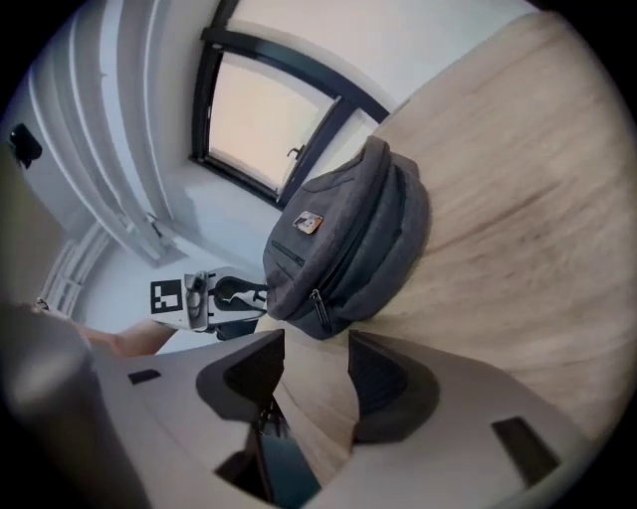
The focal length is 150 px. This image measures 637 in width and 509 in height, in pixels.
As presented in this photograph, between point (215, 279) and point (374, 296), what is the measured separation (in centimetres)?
25.4

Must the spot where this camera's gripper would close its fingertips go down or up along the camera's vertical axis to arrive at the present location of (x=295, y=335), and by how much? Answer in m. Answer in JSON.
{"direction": "down", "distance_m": 0.075}

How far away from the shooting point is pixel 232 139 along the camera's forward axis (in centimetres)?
78.7

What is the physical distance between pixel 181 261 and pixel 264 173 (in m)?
1.45

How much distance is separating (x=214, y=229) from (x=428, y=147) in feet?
4.89

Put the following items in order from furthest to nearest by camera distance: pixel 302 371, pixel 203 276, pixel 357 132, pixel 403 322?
pixel 357 132
pixel 203 276
pixel 302 371
pixel 403 322

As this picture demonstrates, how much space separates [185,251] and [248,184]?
39.05 inches

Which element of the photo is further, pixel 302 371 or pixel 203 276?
pixel 203 276

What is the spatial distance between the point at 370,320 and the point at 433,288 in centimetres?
6.0

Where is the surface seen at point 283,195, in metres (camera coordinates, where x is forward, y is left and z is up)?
(1.081, 0.269, 0.482)

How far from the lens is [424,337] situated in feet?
0.26

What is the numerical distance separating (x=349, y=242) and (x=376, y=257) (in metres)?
0.03

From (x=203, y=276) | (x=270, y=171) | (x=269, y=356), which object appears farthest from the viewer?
(x=270, y=171)

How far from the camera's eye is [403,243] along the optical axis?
0.11m

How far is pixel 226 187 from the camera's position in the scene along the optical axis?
966 millimetres

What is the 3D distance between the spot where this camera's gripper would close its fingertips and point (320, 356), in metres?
0.08

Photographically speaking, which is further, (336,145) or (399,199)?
(336,145)

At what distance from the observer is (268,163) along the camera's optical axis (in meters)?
0.93

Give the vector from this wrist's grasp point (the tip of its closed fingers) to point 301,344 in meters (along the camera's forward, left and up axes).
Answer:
(0.096, 0.019, -0.074)

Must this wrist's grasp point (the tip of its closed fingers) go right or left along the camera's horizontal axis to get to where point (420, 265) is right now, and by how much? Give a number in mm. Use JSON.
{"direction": "right", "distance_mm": 89}

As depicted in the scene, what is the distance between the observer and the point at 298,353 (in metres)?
0.20

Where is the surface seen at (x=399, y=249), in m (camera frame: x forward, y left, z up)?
(0.110, -0.064, 0.007)

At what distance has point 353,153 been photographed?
2.410ft

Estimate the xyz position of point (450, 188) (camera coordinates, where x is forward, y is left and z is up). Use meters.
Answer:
(0.104, -0.121, 0.064)

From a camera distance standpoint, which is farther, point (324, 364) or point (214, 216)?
point (214, 216)

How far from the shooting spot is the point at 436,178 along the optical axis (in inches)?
4.80

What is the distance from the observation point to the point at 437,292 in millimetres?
86
